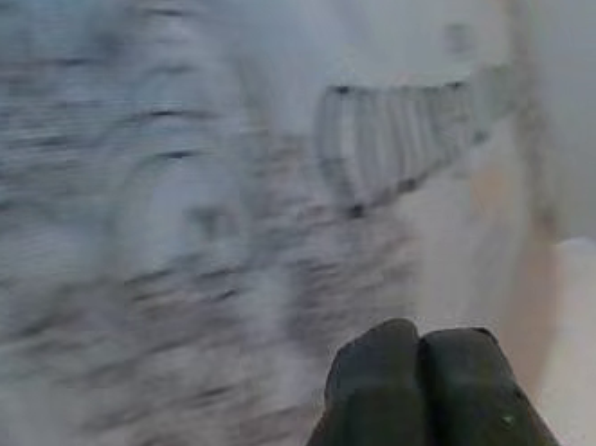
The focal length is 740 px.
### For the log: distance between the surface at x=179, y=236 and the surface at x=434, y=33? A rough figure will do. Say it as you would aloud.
three hundred sixty-five millimetres

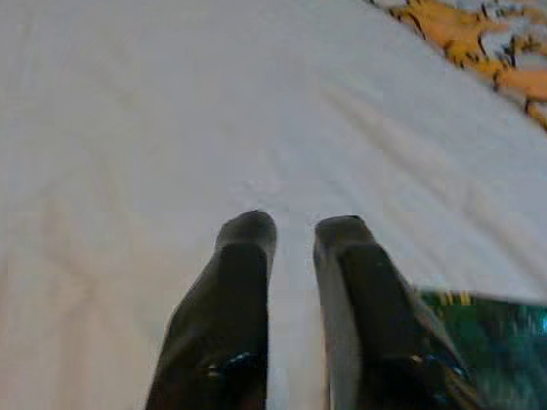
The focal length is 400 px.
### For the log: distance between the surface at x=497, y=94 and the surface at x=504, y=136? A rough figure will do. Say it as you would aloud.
one hundred two millimetres

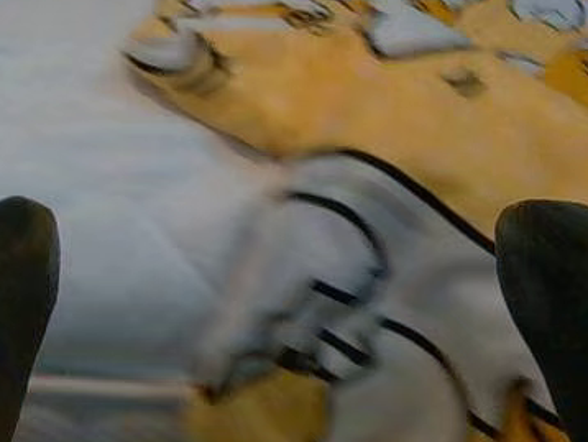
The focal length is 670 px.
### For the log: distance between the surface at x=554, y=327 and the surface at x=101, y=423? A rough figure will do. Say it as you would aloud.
three hundred thirty millimetres

